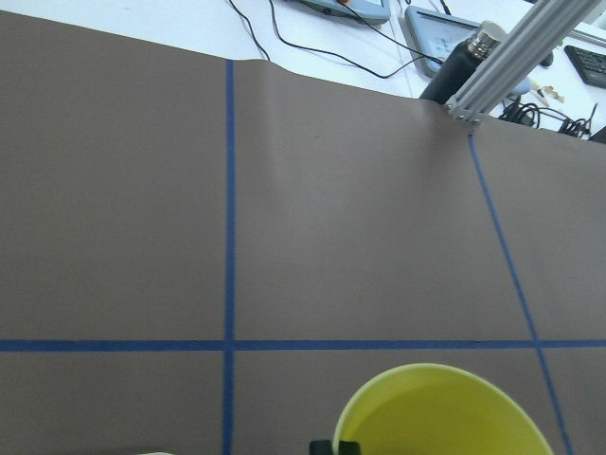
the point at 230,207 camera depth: 506mm.
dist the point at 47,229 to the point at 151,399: 181mm.
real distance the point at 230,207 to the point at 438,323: 308mm.
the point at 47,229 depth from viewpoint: 405mm.
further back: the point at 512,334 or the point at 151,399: The point at 512,334.
